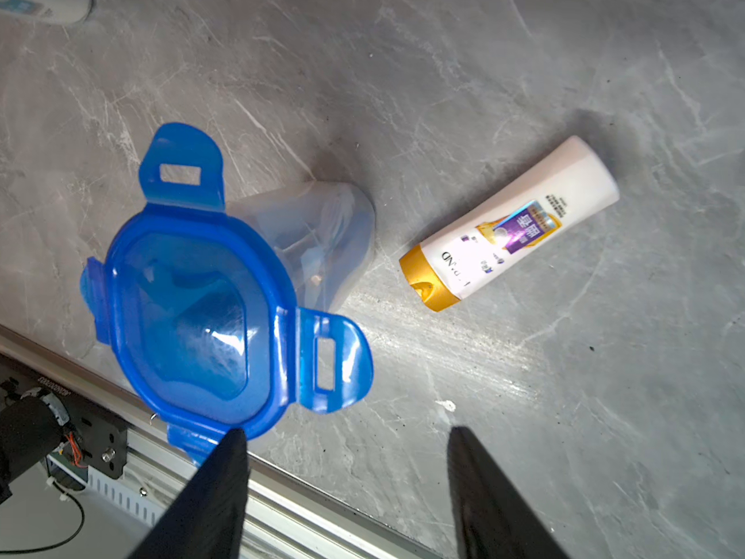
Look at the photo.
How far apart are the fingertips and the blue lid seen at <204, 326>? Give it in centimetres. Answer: ~6.7 cm
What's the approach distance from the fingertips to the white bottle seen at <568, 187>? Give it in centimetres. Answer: ~12.2 cm
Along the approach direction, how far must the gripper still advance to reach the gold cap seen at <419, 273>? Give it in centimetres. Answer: ~13.8 cm
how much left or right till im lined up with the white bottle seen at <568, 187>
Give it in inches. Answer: right by 4.3 in
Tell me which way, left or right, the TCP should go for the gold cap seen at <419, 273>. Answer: right
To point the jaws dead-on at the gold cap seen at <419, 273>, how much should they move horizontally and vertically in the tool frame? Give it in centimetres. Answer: right by 4.2 cm; down by 4.1 cm
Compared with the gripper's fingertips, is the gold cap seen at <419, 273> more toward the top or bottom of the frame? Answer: top
